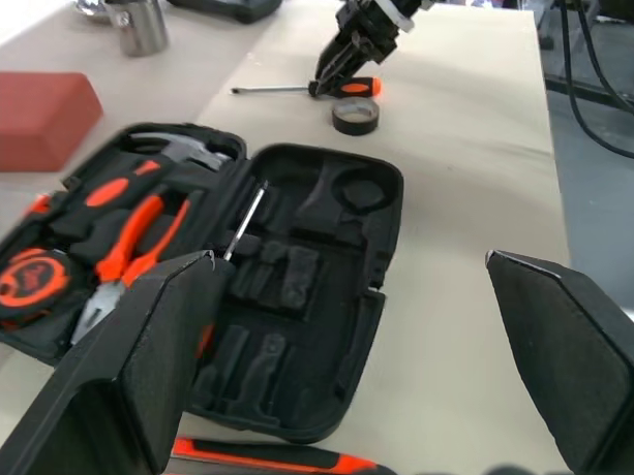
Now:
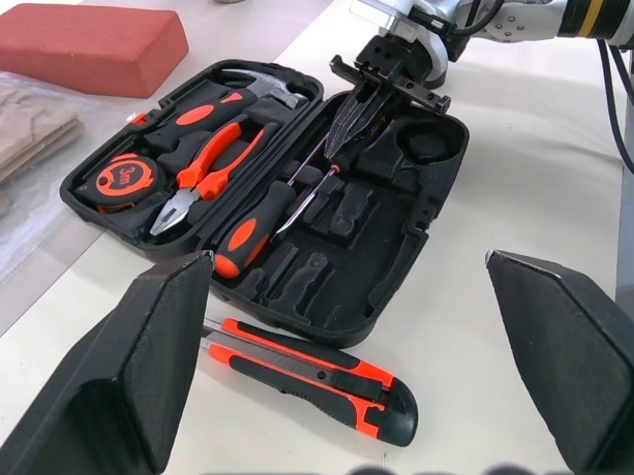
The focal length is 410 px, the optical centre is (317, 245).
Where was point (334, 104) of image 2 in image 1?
[260, 161]
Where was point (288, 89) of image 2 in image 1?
[208, 149]
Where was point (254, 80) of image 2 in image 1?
[169, 143]
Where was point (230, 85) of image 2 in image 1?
[142, 151]
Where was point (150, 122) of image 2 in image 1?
[55, 207]
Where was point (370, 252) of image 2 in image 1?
[328, 321]
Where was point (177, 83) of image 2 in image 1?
[83, 155]
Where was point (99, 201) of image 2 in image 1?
[3, 316]
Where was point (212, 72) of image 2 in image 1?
[120, 140]
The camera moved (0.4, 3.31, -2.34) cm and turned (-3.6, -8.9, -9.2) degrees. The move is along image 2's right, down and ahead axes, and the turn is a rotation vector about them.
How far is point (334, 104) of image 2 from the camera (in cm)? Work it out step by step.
In image 1: (260, 161)
Lens distortion: small
Corrected for the turn = (260, 161) rotated by (3.6, 8.9, 9.2) degrees = (340, 131)
Shift in y = 131 − 104 = 27 px
Pixels from centre = 131 − 245 = -114 px
Depth = (focal length × move down − pixels from centre × move ahead) ÷ shift = (410 × 3.31 − (-114) × (-2.34)) ÷ 27 = (1357.1 − 266.76) ÷ 27 = 1090.34 ÷ 27 = 40.4 cm
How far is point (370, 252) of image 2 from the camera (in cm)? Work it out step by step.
In image 1: (328, 321)
Lens distortion: small
Corrected for the turn = (328, 321) rotated by (3.6, 8.9, 9.2) degrees = (381, 301)
Shift in y = 301 − 252 = 49 px
Pixels from centre = 301 − 245 = 56 px
Depth = (focal length × move down − pixels from centre × move ahead) ÷ shift = (410 × 3.31 − 56 × (-2.34)) ÷ 49 = (1357.1 − (-131.04)) ÷ 49 = 1488.14 ÷ 49 = 30.4 cm
